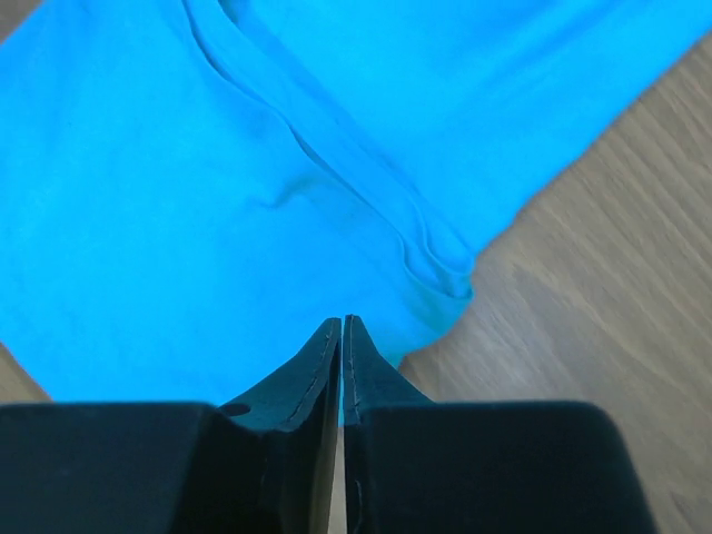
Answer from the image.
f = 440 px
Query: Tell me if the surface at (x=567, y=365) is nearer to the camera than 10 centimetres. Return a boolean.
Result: False
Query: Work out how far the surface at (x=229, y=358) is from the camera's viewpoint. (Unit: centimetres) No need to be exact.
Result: About 22 centimetres.
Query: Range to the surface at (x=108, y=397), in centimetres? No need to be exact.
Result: About 23 centimetres.
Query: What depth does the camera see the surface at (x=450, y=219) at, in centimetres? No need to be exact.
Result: About 21 centimetres.
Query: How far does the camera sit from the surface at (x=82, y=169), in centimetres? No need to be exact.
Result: About 22 centimetres.
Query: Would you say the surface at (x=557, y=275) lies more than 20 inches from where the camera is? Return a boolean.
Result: False
